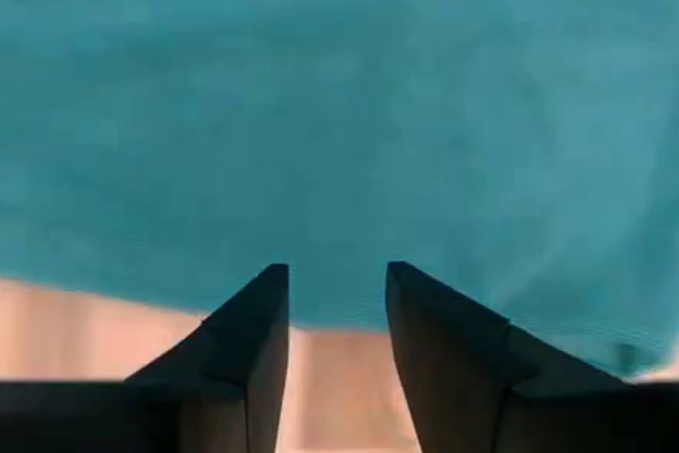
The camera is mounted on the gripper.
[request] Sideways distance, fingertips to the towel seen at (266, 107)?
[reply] With respect to the gripper tips, the lateral displacement of the towel seen at (266, 107) is 21 millimeters to the left.
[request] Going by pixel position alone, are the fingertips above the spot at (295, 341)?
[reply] Yes.
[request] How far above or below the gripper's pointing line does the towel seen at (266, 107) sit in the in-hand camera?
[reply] In the end effector frame, the vertical misalignment between the approach axis and the towel seen at (266, 107) is 29 millimeters up.
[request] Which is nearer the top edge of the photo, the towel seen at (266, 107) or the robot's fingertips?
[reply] The towel seen at (266, 107) is closer to the top edge than the robot's fingertips.
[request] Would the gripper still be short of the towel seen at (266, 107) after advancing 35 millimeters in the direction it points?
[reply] yes
